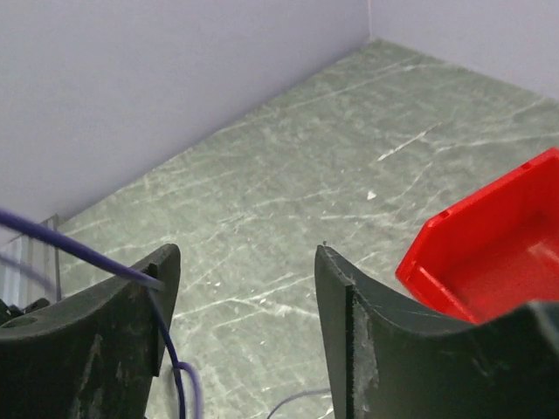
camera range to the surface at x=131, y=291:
10 cm
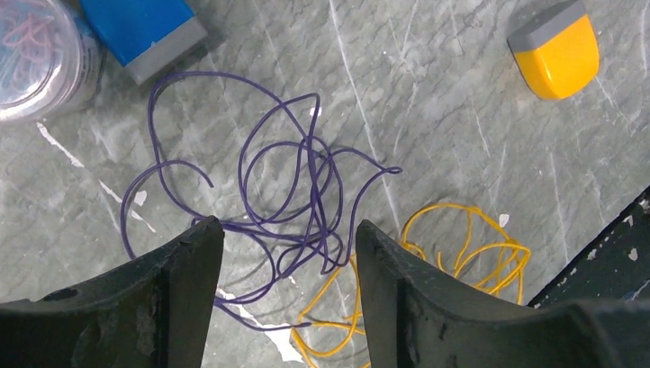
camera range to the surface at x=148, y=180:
21 cm
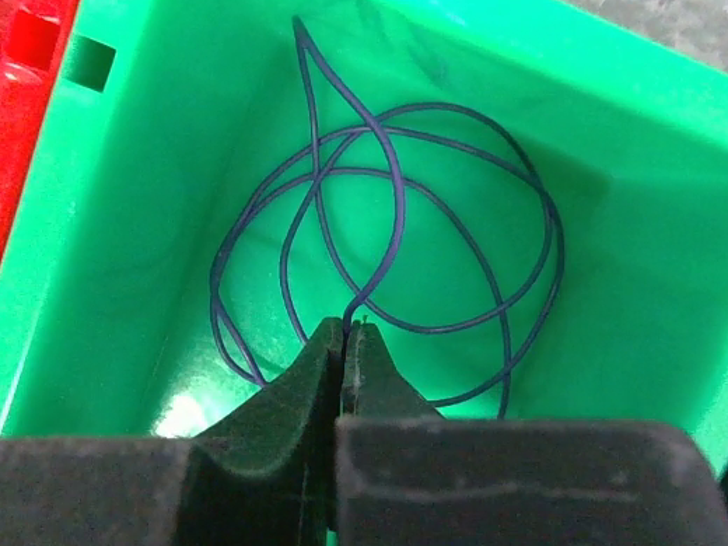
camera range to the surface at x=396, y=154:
16 cm
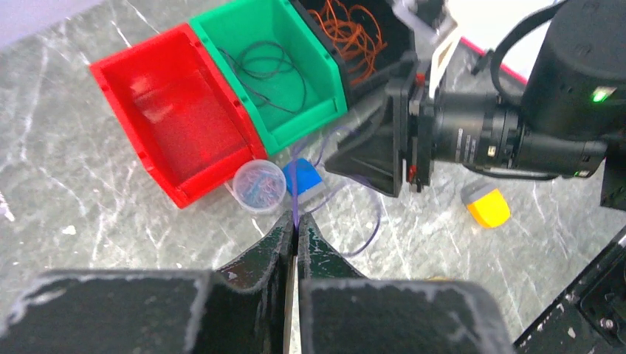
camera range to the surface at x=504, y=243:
43 cm
